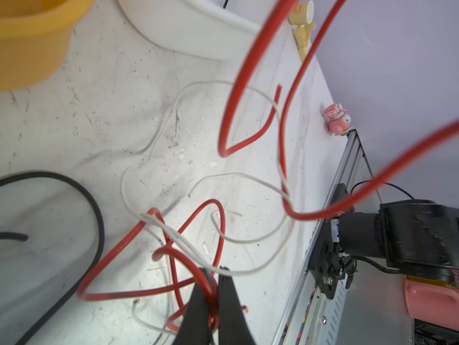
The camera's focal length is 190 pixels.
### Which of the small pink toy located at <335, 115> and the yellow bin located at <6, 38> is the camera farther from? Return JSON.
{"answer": "small pink toy"}

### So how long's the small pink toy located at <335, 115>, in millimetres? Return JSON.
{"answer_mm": 61}

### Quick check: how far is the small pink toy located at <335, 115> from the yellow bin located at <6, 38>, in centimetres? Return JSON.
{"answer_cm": 44.6}

